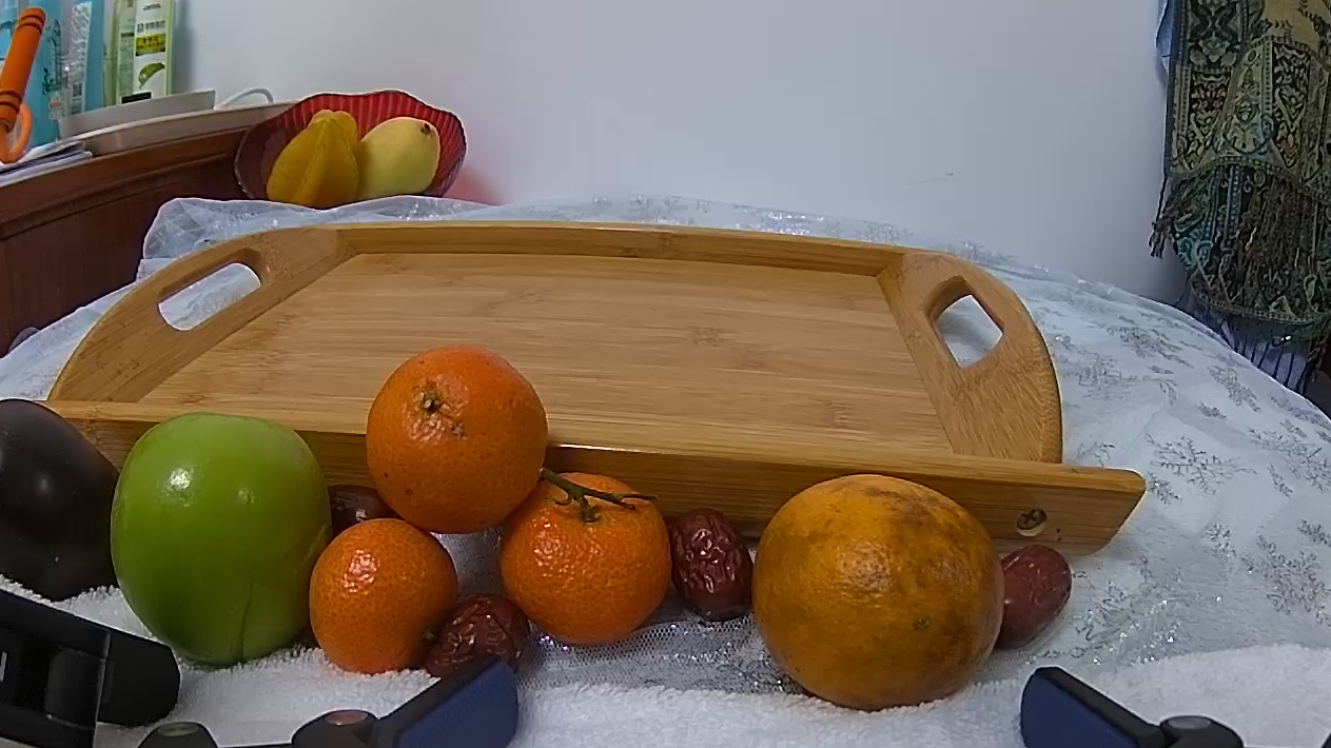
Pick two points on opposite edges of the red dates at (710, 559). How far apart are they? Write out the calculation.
Actual size ≈ 2.6 cm
Edge pixels: (705, 511), (717, 620)
Size in the image = √((717 - 705)² + (620 - 511)²) = 110 px
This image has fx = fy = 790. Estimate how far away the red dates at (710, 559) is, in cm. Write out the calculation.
Depth = focal length × actual size / size in the image = 790 × 2.6 / 110 = 18.7 cm
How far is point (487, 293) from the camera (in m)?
0.346
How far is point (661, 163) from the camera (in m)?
0.744
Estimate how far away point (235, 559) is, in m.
0.139
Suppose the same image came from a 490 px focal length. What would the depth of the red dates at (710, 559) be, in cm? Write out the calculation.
Depth = focal length × actual size / size in the image = 490 × 2.6 / 110 = 11.6 cm
